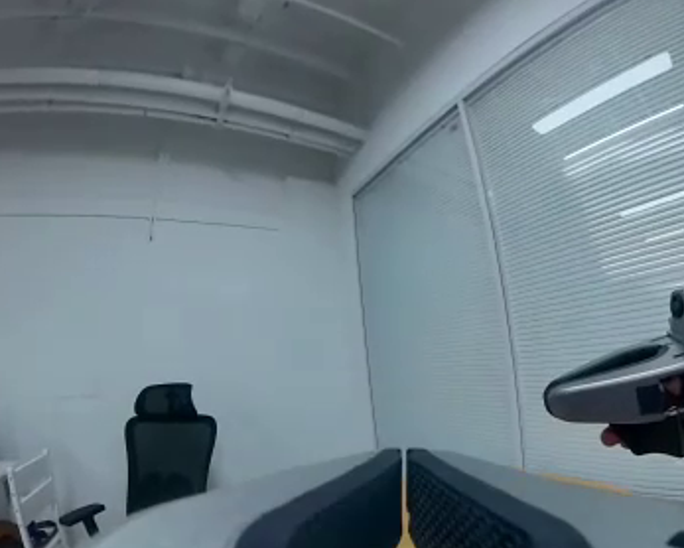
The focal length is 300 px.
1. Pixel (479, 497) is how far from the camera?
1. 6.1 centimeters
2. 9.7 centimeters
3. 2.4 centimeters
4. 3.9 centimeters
1
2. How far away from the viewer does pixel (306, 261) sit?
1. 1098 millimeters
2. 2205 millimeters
2
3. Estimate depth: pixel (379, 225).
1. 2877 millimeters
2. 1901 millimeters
2
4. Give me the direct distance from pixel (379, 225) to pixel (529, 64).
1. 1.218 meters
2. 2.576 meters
1
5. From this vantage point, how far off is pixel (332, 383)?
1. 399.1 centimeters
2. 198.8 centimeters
2
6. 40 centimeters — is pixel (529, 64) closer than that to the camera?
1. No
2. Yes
1
